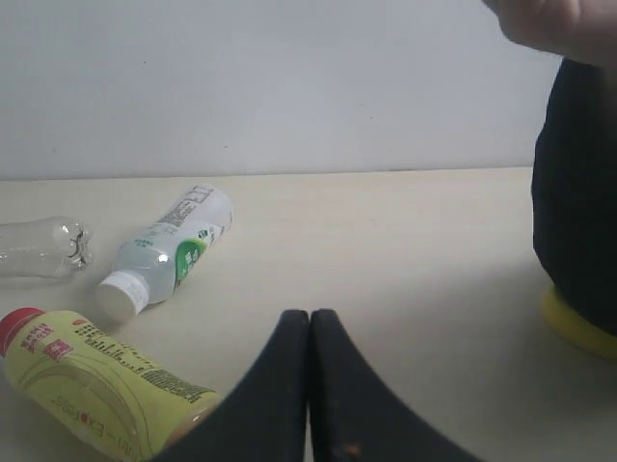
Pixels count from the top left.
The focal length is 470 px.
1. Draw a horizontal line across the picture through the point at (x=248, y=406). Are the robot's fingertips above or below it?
Above
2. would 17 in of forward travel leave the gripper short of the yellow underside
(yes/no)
No
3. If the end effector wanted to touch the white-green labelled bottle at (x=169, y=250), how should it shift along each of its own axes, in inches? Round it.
5 to the left; 4 down; 12 forward
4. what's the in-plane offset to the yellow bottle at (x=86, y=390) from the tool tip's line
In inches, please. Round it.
5 to the left; 5 down
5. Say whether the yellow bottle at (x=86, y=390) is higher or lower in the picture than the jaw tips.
Lower
